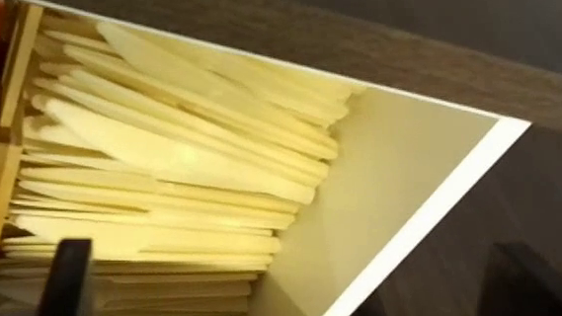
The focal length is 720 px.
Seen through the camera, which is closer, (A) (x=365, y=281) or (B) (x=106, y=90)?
(B) (x=106, y=90)

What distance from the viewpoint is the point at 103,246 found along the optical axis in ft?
1.194

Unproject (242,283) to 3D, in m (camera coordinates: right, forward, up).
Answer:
(-0.022, 0.412, -0.072)

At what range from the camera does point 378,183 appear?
33.4 centimetres

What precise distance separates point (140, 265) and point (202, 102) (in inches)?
4.25

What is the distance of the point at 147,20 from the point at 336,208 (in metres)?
0.182

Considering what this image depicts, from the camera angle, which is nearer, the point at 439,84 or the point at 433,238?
the point at 439,84

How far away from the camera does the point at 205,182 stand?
0.357m

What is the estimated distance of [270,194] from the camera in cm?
37.6

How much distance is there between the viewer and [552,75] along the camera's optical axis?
24.5cm

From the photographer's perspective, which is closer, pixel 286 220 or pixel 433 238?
pixel 286 220

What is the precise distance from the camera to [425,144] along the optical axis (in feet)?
1.023

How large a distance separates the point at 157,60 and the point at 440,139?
0.119 m

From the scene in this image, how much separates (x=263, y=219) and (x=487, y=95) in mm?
167

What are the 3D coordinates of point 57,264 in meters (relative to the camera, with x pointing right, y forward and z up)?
(-0.044, 0.137, -0.021)

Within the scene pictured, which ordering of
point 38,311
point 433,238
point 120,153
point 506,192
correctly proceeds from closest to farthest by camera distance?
point 38,311, point 120,153, point 433,238, point 506,192

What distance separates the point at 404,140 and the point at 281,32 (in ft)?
0.408

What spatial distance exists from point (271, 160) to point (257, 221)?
40mm

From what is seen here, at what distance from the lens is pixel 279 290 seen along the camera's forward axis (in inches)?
15.47

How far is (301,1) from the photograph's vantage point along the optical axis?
0.696ft

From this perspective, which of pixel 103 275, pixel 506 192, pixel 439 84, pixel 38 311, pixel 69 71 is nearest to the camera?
pixel 38 311

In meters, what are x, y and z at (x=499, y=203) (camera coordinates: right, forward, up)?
(0.148, 0.538, -0.033)

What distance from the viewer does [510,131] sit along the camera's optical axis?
283 millimetres
